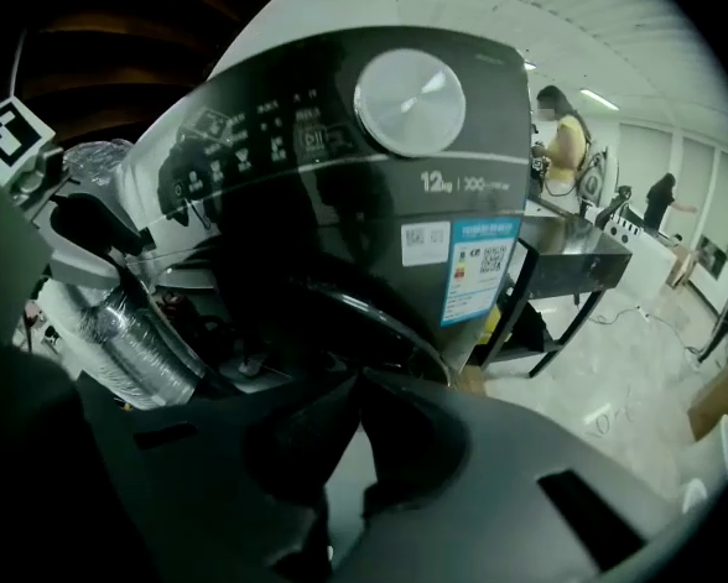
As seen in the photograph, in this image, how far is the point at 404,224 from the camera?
0.13 meters

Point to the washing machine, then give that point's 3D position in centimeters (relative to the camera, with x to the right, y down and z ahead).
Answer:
(461, 126), at (5.8, -9.6, 7.9)

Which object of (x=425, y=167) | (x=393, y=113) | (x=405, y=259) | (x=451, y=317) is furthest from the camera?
(x=451, y=317)

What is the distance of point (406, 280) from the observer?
0.16 metres

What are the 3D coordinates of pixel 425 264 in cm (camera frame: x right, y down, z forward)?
(5.1, -2.2, 14.9)

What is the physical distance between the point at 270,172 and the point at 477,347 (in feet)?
2.94

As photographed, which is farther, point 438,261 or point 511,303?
point 511,303

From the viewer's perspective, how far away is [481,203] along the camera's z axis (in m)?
0.12

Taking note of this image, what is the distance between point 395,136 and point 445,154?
37 mm

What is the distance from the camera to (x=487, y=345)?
64.8 centimetres

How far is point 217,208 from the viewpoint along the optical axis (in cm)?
12.3

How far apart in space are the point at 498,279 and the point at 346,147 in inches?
7.01

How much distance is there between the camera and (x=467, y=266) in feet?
0.49

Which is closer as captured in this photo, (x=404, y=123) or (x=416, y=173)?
(x=404, y=123)

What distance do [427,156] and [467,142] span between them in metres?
0.03

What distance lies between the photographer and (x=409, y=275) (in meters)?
0.16

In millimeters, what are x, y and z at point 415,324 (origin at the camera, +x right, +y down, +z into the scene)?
(54, 36, 192)

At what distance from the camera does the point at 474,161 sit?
10.0 cm
